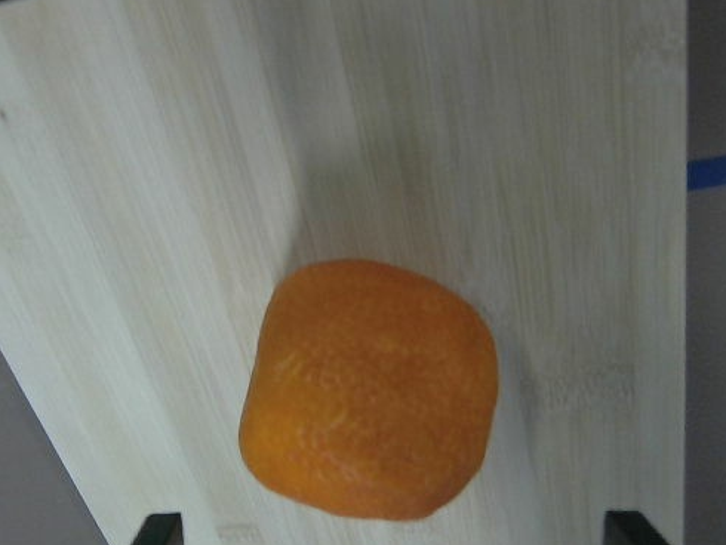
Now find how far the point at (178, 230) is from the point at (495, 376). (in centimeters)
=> 10.1 centimeters
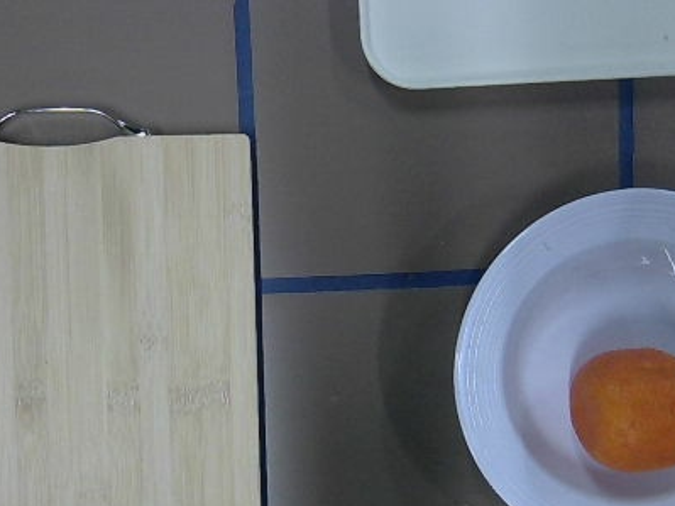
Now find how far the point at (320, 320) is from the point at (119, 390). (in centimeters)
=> 13.5 centimeters
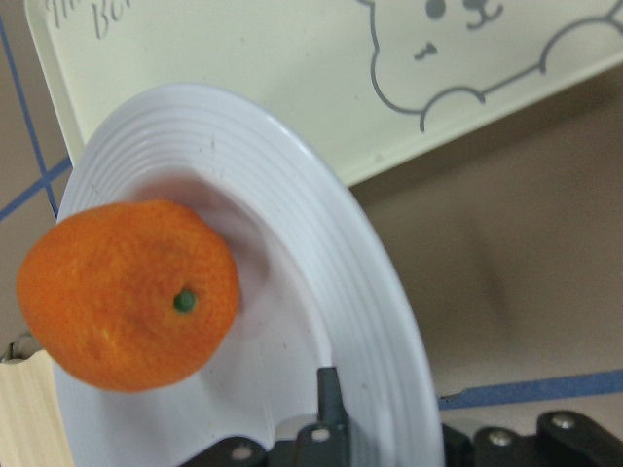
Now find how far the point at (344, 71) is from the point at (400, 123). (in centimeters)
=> 4.2 centimeters
